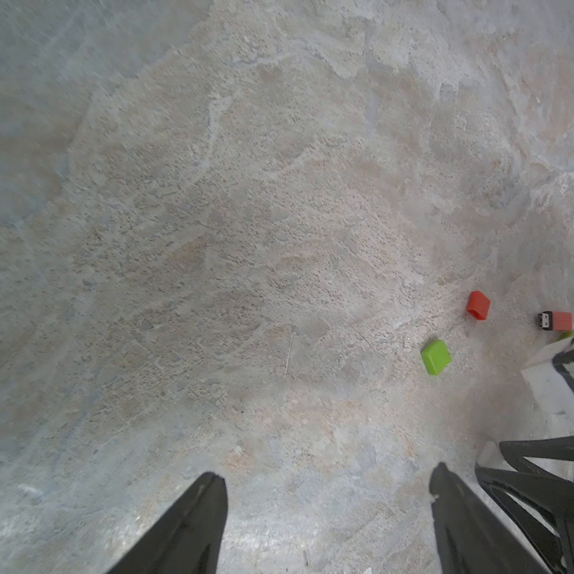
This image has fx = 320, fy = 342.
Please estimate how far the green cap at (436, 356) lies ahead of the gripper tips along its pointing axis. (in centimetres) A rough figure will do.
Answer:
About 11 centimetres
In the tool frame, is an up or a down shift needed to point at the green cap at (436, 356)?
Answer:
Down
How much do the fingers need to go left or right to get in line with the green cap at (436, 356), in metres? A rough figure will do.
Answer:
Right by 0.07 metres
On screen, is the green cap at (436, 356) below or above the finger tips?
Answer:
Above
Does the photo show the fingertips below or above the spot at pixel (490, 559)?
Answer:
Above
